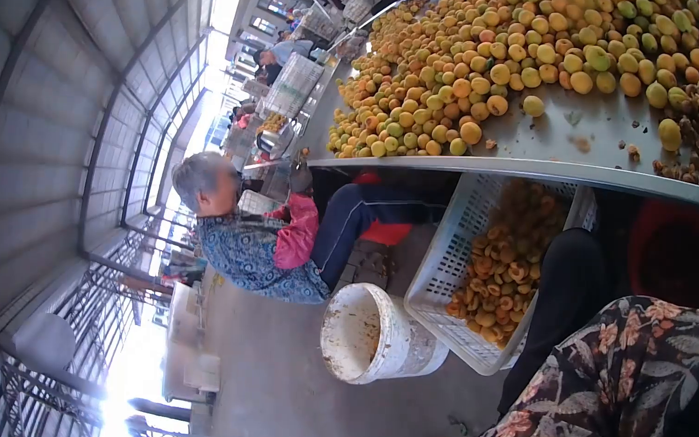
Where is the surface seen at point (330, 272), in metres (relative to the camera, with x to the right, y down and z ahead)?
(-0.068, 0.188, 0.981)

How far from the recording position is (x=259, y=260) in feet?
2.864

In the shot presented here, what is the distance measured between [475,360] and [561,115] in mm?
541

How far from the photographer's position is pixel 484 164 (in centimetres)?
54.6

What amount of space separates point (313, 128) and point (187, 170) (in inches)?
33.23

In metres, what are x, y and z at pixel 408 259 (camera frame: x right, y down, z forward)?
(0.239, 0.166, 1.138)

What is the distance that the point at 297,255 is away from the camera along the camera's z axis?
2.972ft

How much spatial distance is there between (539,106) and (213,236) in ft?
3.054

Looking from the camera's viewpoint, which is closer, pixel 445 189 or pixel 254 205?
pixel 445 189

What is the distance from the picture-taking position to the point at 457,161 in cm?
59.1

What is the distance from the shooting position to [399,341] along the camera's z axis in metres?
0.719

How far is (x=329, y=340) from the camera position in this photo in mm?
913

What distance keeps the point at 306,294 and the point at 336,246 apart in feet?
0.733

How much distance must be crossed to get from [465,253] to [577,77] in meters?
0.541

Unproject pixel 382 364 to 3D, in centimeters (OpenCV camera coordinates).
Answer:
(8.8, 38.7, 68.9)

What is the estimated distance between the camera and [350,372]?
81.3 centimetres

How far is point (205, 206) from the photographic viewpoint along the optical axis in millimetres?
871

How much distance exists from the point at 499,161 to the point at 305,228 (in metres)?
0.623

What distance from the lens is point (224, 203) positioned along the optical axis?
881 mm
